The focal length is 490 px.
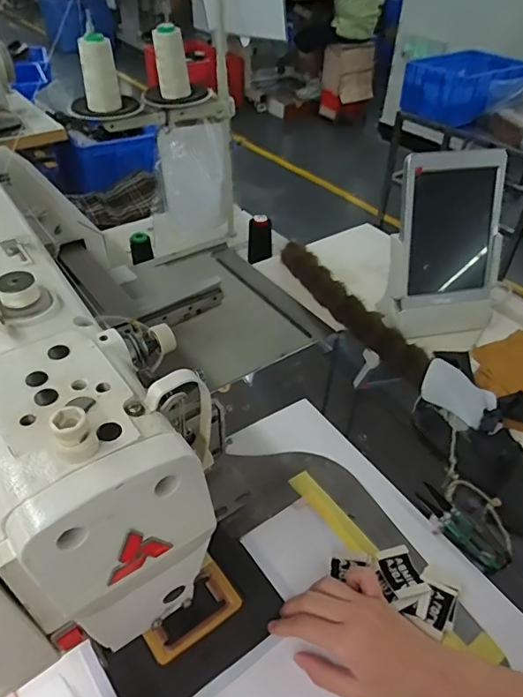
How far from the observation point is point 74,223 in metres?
0.767

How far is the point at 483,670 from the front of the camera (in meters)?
0.364

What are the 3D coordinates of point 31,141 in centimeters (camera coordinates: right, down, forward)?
(-75.8, -67.8, 169.8)

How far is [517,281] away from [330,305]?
2198 millimetres

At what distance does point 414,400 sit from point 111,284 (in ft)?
1.447

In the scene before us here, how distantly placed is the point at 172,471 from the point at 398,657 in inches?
10.01

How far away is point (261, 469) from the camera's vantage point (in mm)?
541

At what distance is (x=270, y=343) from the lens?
731 millimetres

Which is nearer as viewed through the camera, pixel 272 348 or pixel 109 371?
pixel 109 371

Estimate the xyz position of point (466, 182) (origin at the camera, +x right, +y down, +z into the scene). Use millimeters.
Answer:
(278, -224, 683)

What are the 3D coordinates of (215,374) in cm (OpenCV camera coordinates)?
(-6.5, 3.8, 70.0)

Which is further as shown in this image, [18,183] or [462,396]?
[18,183]

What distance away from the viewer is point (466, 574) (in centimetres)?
46.4

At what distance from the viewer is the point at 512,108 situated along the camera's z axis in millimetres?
2290

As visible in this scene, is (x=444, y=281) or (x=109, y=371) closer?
(x=109, y=371)

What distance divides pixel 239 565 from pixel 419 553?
17.7cm

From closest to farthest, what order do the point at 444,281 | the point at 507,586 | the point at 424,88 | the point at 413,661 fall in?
the point at 413,661, the point at 507,586, the point at 444,281, the point at 424,88

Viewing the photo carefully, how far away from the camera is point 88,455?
9.35 inches

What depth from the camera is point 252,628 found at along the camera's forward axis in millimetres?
420

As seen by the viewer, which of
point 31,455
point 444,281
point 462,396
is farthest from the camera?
point 444,281

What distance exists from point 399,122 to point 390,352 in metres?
2.177

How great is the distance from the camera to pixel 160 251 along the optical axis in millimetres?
1082

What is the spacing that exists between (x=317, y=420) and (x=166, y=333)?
0.311 m
